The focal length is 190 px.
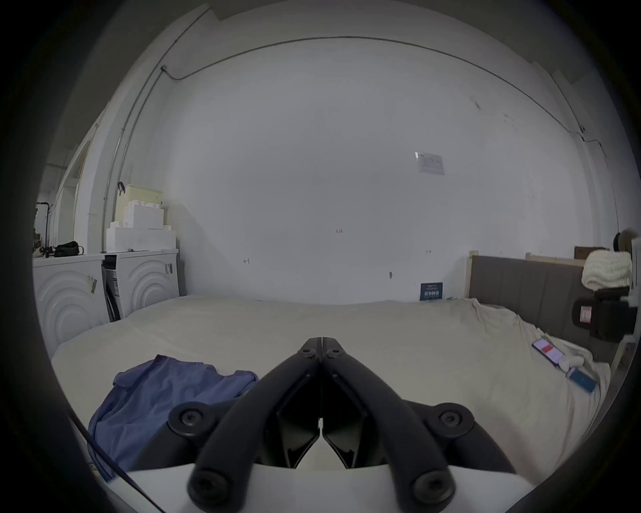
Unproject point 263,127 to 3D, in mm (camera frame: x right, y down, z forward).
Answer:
(-449, -1012, 1214)

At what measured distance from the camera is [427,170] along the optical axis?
111.9 cm

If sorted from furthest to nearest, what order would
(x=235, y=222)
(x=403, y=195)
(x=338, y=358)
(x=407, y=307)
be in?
(x=235, y=222) → (x=403, y=195) → (x=407, y=307) → (x=338, y=358)

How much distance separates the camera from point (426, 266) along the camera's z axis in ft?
3.801

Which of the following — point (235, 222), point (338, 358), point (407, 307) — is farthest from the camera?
point (235, 222)

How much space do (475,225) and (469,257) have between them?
0.844 ft

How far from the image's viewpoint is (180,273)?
134.5 cm

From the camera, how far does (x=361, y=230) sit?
46.87 inches

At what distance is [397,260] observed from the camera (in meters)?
1.177

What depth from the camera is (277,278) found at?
1257mm

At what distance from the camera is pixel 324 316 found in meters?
0.935

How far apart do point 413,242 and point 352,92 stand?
1282 millimetres

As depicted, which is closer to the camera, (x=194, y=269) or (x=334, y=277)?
(x=334, y=277)

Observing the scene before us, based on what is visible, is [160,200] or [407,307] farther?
[160,200]

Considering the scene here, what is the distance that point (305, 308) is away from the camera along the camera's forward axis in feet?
3.484

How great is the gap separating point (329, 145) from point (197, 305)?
1.351m

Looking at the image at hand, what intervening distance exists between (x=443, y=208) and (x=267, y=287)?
1.352 m

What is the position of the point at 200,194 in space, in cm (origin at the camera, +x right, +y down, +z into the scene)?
(-98.2, -50.9, 129.4)

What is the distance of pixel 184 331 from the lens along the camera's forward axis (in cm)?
62.6

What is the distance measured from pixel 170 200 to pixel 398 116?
2.068 m

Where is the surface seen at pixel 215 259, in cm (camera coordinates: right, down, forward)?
(-80.5, 1.4, 130.3)

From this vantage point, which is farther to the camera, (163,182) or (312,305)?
(163,182)

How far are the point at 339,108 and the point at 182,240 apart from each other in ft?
5.441
